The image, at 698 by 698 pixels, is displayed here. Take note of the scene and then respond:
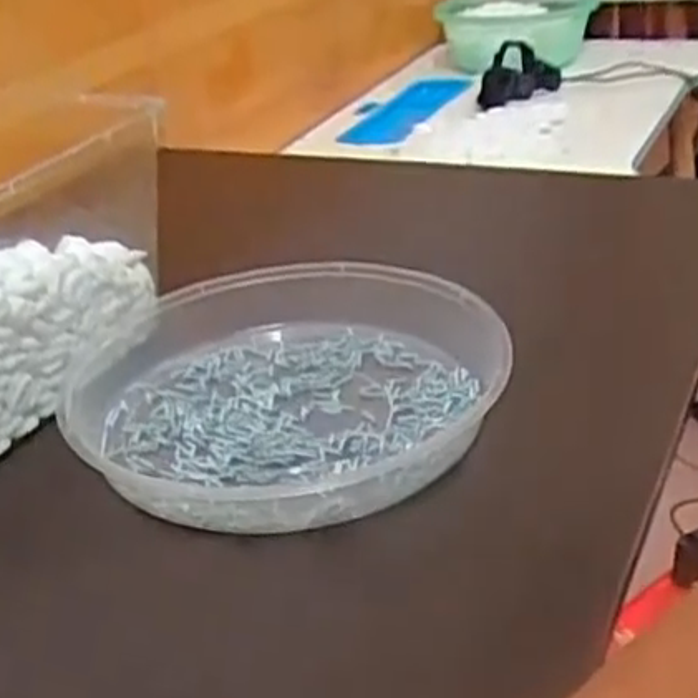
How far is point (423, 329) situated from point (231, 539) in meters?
0.211

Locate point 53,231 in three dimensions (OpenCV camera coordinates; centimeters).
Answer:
(-20.7, -8.3, 69.9)

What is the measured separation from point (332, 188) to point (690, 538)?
0.446 m

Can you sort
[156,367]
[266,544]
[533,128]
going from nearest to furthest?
1. [266,544]
2. [156,367]
3. [533,128]

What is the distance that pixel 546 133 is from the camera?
1299 millimetres

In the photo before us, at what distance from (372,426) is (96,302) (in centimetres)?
18.5

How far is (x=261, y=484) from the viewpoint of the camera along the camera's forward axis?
1.619 feet

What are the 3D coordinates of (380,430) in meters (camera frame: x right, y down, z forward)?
(0.016, 0.042, 0.519)

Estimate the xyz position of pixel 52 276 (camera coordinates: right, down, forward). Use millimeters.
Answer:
(-167, -41, 559)

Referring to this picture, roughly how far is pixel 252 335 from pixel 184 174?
1.421 ft

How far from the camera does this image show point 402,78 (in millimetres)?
1659

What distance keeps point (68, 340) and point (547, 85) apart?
105.5 centimetres

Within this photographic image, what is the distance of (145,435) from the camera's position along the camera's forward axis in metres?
0.539

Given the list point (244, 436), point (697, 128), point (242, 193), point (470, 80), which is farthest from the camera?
point (697, 128)

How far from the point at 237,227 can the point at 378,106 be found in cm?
55.2

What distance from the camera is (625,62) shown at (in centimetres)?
149.1

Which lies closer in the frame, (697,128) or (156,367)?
(156,367)

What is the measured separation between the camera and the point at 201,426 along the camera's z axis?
54.0 cm

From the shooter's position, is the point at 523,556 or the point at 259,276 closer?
the point at 523,556

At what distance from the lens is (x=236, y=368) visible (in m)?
0.596

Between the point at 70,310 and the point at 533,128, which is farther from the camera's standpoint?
the point at 533,128

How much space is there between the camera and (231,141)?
1.760 metres

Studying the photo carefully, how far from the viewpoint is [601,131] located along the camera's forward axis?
4.373ft
